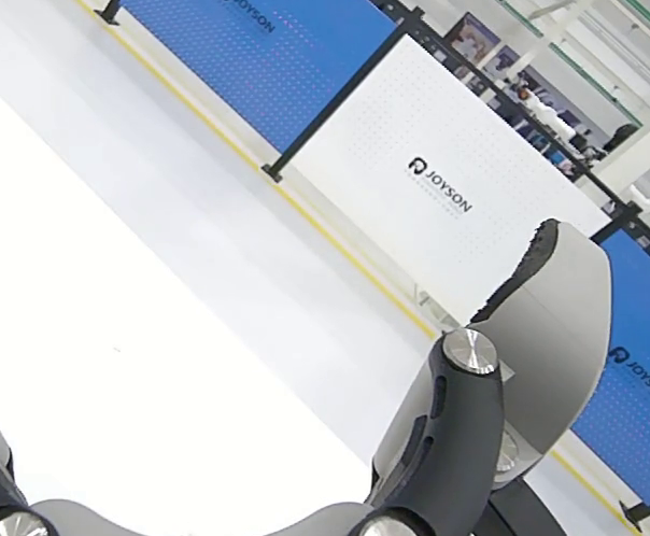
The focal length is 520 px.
1. Which of the two, point column 649, row 307 or point column 34, row 274, is further from the camera?
Point column 649, row 307, by depth.
2. Quick check: how far is point column 34, row 274 from point column 118, row 108?
Roughly 1.98 m in a straight line.
3. camera distance: point column 570, row 24 less than point column 118, row 108?
No
4. Which is nearer to the camera, would you say: point column 361, row 132 or point column 238, row 255?
point column 238, row 255
5. i need the depth for point column 530, row 36
4.93 m.
